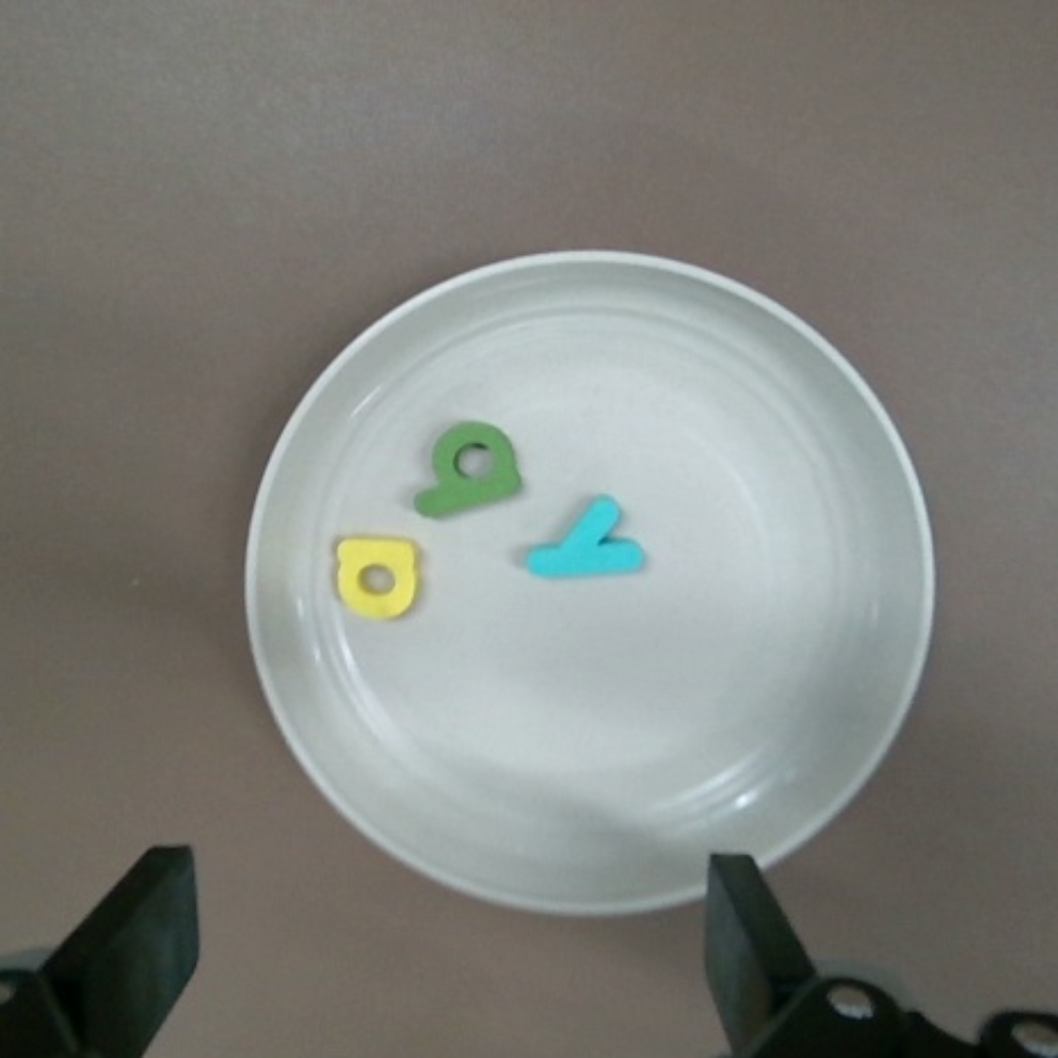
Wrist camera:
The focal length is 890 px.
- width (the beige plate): 19.8 cm
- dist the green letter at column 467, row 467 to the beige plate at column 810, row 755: 13.8 cm
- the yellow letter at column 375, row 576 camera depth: 27.6 cm
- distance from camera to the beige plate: 27.3 cm
